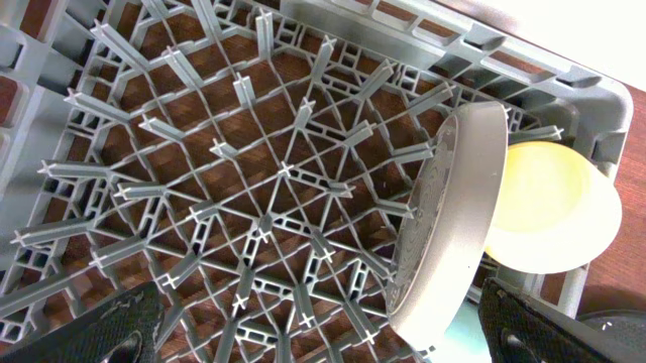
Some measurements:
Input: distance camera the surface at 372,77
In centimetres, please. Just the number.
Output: 29.4
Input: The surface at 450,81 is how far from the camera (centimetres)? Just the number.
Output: 35.0
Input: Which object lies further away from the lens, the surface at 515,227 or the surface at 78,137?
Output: surface at 78,137
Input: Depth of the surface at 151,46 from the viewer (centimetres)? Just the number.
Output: 32.0
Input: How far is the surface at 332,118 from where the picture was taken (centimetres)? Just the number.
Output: 33.9
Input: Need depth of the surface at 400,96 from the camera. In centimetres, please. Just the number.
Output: 35.3
